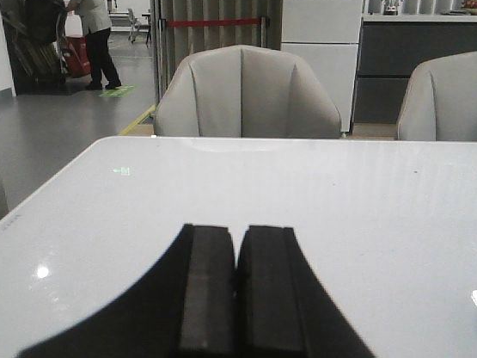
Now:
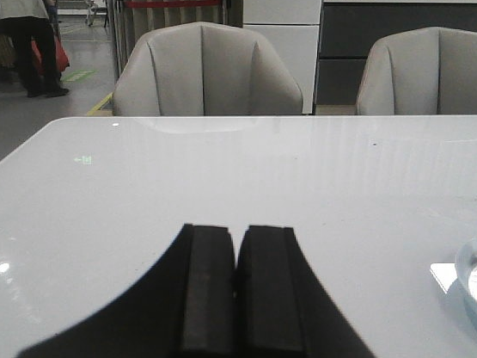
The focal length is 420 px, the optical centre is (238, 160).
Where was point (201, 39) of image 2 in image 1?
[241, 62]
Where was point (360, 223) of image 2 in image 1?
[399, 256]
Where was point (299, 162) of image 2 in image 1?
[336, 188]
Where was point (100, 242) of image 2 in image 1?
[140, 263]
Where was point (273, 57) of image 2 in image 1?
[312, 79]
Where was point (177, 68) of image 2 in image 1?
[216, 89]
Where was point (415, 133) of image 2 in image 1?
[458, 162]
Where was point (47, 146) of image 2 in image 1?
[93, 165]
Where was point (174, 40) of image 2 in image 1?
[215, 62]
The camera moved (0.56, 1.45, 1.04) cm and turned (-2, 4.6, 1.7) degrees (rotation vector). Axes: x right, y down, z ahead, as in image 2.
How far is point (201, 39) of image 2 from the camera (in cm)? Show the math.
Same point in image 1: (241, 62)
Lens distortion: small
Without the rotation = (241, 62) rotated by (2, -4.6, -1.7) degrees = (204, 47)
Shift in y = 47 - 39 = 8 px, too small to triangulate
Depth: about 116.0 cm
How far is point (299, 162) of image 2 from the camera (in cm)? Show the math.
Same point in image 1: (336, 188)
Lens distortion: small
Without the rotation = (336, 188) rotated by (2, -4.6, -1.7) degrees = (301, 171)
Shift in y = 171 - 162 = 9 px, too small to triangulate
Depth: about 67.1 cm
